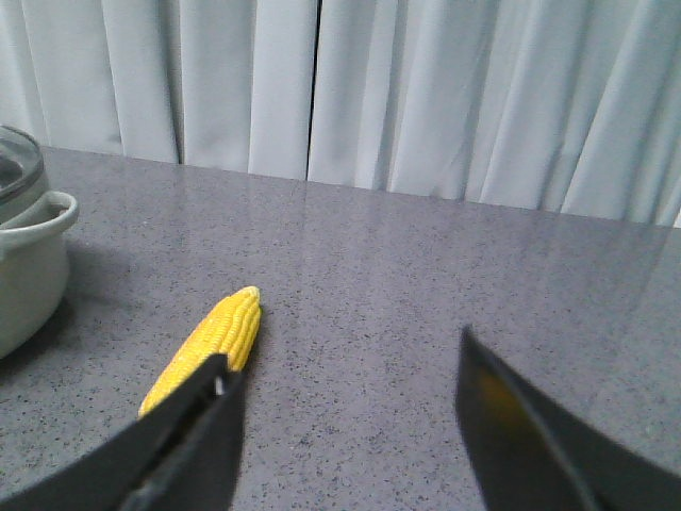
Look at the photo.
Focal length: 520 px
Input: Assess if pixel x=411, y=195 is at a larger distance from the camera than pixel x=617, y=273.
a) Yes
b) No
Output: a)
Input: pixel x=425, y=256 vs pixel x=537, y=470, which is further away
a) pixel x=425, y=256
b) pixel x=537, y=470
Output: a)
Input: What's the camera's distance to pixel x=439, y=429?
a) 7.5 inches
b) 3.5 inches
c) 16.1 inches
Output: b)
